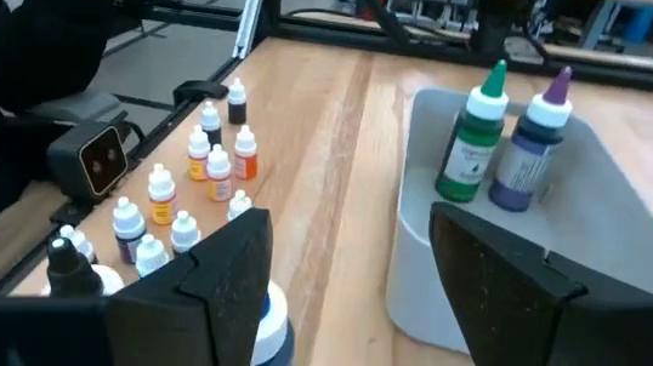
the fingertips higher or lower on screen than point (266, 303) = Higher.
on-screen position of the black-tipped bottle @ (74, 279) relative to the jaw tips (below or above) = Below.
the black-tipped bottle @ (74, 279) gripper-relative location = 8.7cm to the left; 2.6cm down; 0.5cm forward.
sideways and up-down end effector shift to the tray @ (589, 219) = 17.9cm to the right; 8.4cm down.
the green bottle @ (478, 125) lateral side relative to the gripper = Right.
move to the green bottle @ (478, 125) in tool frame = 11.2cm to the right; 3.0cm down; 18.6cm forward.
